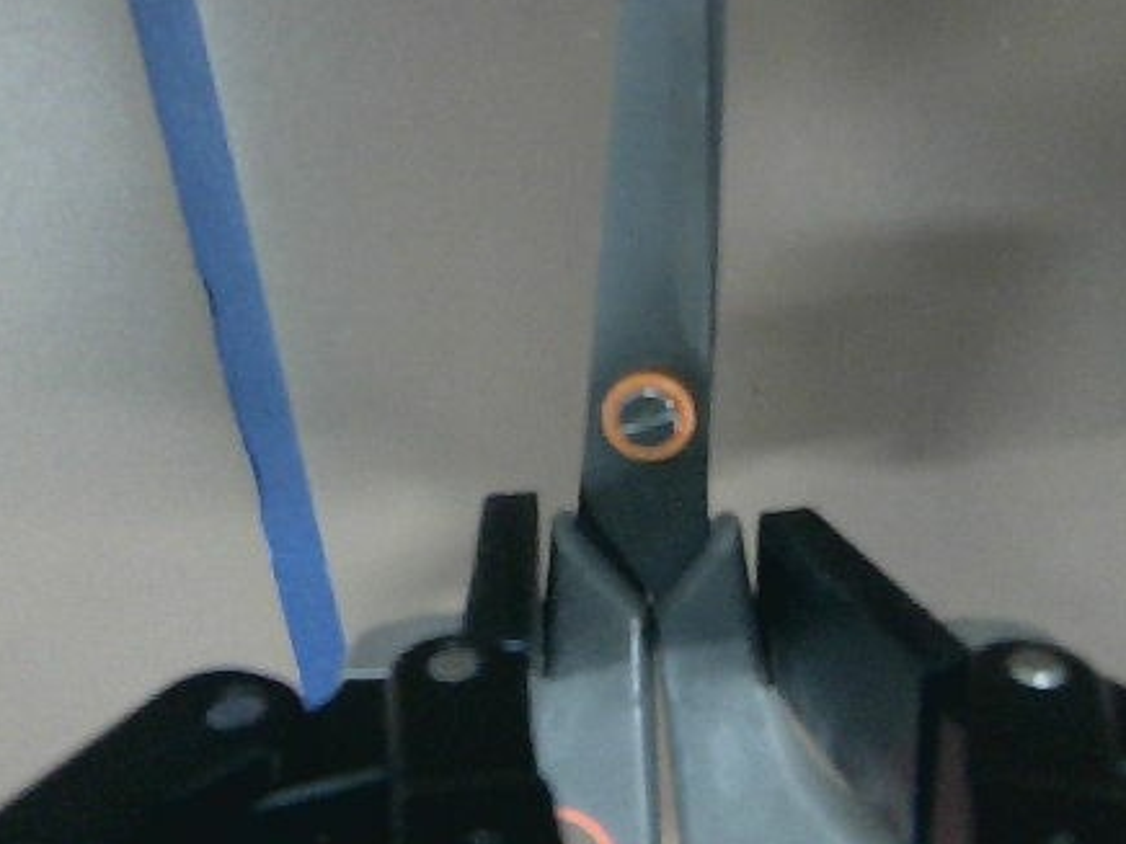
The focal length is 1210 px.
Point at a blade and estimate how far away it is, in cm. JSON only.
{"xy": [657, 274], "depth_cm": 13.4}
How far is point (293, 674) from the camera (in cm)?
19.8
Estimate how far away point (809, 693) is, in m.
0.130
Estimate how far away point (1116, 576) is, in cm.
17.8
